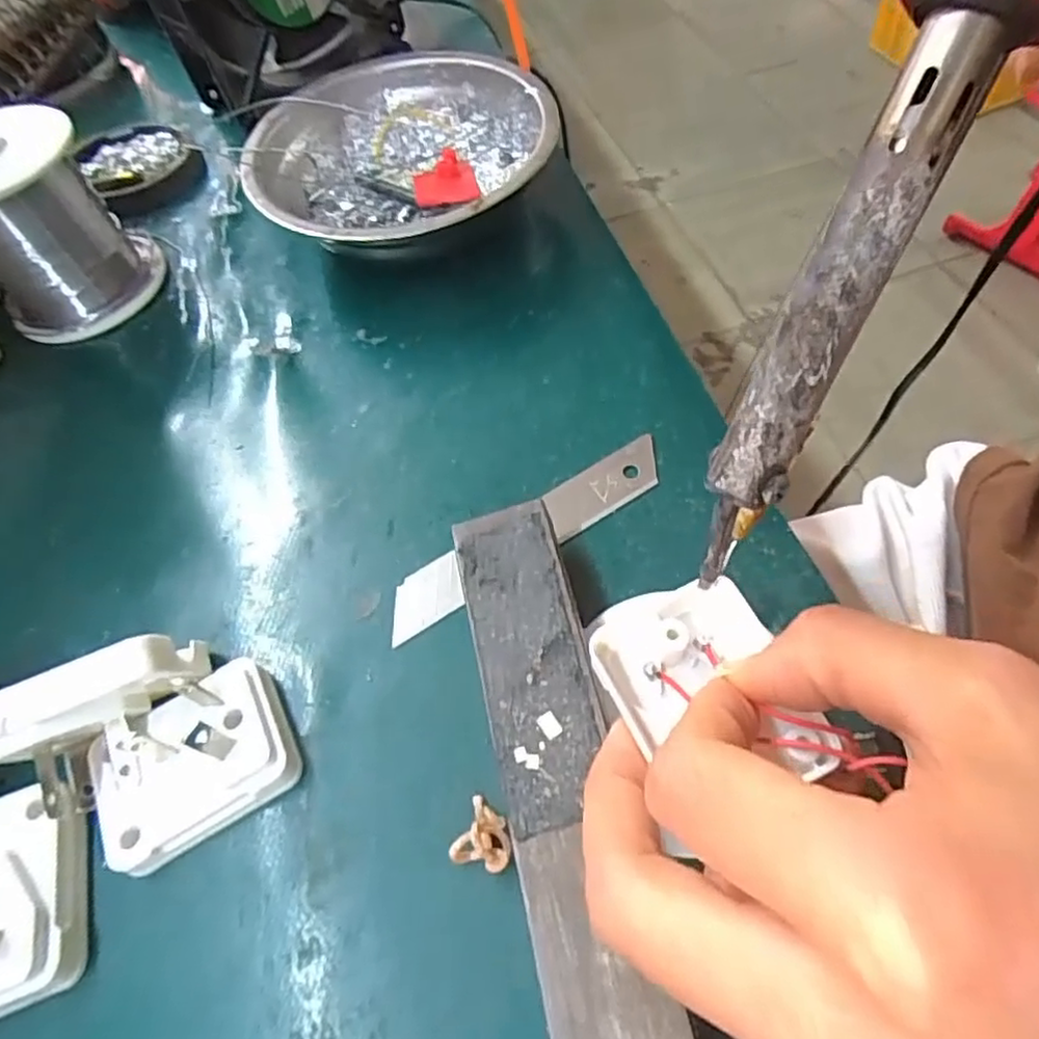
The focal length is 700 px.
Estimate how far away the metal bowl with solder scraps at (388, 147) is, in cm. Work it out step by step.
Endpoints: (269, 220), (538, 76)
Actual span ≈ 13.5 cm
Span in the image = √((538 - 269)² + (220 - 76)²) = 305 px
Distance from the camera = focal length · actual span / span in the image = 700 · 13.5 / 305 = 31.0 cm
